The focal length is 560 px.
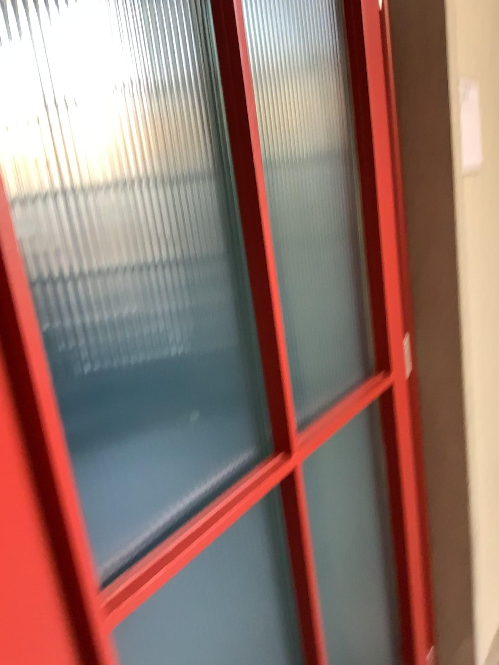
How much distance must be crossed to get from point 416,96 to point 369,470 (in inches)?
32.8

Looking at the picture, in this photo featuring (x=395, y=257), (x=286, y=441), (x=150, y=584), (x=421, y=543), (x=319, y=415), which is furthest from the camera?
(x=421, y=543)

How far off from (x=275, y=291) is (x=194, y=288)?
138mm

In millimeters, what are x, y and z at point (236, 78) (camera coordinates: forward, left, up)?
(731, 18, 331)

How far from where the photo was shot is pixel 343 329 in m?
1.40

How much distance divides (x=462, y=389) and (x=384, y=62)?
77 centimetres

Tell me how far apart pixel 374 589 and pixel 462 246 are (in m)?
0.91

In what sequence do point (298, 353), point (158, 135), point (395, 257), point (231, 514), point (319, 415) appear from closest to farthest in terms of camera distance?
point (158, 135) < point (231, 514) < point (319, 415) < point (395, 257) < point (298, 353)

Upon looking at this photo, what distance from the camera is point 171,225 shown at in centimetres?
72

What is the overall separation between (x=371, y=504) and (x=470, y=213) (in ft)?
2.68

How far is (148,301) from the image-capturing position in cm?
70

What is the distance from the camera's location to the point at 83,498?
62 centimetres

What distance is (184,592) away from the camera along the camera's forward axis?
74 cm

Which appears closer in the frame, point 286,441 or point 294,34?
point 286,441

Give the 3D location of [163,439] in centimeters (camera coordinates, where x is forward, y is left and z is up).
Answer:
(71, 11, -14)

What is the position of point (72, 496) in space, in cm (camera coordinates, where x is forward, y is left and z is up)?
(54, 17, -16)

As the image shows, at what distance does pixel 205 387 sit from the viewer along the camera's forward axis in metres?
0.78

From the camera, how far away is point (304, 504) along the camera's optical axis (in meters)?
0.92

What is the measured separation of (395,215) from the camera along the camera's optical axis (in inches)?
48.6

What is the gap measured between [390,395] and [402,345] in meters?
0.12

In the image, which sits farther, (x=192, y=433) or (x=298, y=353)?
(x=298, y=353)

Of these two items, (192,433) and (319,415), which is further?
(319,415)

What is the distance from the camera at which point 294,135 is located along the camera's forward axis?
1.33 m
